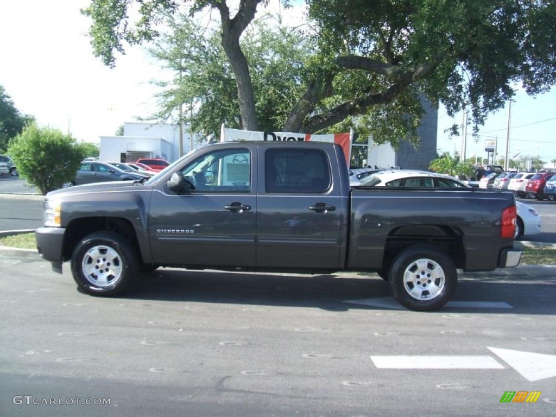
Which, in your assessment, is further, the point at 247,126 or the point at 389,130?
the point at 389,130

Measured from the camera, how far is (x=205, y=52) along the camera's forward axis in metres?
20.9

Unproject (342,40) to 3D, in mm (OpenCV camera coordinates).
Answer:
(1539, -3972, 12516)

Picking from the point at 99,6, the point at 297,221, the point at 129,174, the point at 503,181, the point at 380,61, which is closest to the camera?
the point at 297,221

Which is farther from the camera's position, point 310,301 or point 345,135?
point 345,135

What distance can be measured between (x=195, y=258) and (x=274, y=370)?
234 cm

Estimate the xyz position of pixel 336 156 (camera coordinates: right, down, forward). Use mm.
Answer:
(740, -657, 6688)

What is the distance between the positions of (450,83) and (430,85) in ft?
1.53

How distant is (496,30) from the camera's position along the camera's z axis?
1024 cm

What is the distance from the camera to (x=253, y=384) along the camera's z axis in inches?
173

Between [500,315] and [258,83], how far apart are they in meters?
16.0

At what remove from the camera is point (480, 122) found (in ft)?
38.5

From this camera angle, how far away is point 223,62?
2077 centimetres

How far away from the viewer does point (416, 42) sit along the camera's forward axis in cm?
967

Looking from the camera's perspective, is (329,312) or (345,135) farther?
(345,135)

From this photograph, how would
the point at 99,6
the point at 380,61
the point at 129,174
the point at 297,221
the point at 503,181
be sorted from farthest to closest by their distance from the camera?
the point at 503,181 → the point at 129,174 → the point at 380,61 → the point at 99,6 → the point at 297,221

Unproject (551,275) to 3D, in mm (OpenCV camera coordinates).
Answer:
(4694, 1142, 9062)

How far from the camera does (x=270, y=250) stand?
6.54m

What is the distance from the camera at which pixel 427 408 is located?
4.04 metres

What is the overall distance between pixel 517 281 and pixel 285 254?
4.41 m

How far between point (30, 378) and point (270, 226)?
313 cm

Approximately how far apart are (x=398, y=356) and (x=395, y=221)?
189 centimetres

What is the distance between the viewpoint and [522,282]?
8.57 metres
